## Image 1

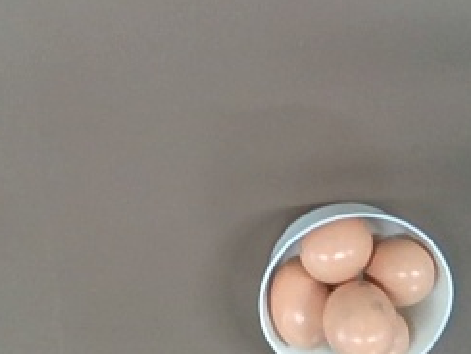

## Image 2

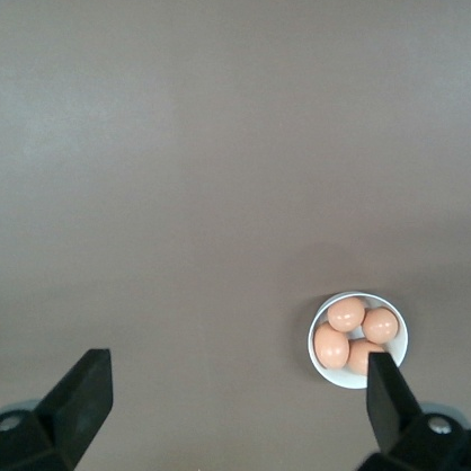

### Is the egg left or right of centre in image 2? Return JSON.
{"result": "right"}

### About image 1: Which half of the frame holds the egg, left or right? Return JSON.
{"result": "right"}

